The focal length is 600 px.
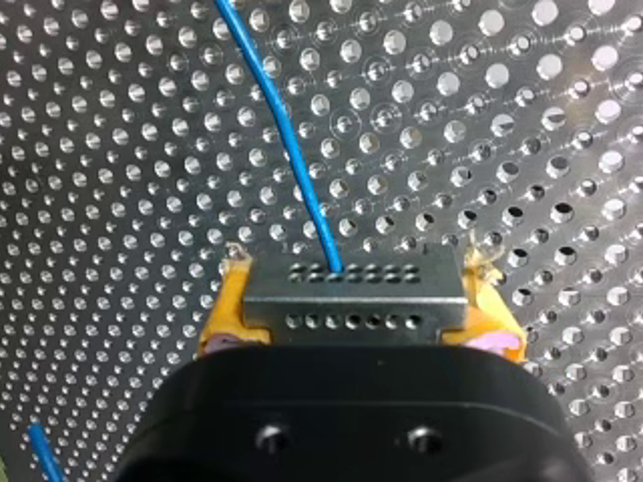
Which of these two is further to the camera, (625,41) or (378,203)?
(378,203)

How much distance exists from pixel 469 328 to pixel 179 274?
26.4cm

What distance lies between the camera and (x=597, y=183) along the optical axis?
0.788ft

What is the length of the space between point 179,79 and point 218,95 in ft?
0.071

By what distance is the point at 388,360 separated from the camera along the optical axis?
0.085m

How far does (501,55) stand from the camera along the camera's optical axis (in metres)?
0.236

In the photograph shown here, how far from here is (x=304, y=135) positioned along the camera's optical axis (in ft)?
0.942

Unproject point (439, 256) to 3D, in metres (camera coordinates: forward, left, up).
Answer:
(0.126, -0.025, -0.003)

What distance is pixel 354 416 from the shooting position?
0.250ft

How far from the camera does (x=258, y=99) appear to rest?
28.8cm

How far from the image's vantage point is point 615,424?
0.919ft

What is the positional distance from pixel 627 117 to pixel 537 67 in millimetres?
39

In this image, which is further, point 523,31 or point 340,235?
point 340,235

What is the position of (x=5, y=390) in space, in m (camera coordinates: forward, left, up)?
(0.483, 0.247, -0.117)

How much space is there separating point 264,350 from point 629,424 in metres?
0.254

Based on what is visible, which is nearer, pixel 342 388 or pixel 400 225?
pixel 342 388

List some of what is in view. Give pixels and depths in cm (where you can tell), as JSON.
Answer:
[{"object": "blue cable", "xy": [280, 111]}, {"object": "grey connector", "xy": [350, 298], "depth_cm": 11.5}]

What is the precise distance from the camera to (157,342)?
0.391m
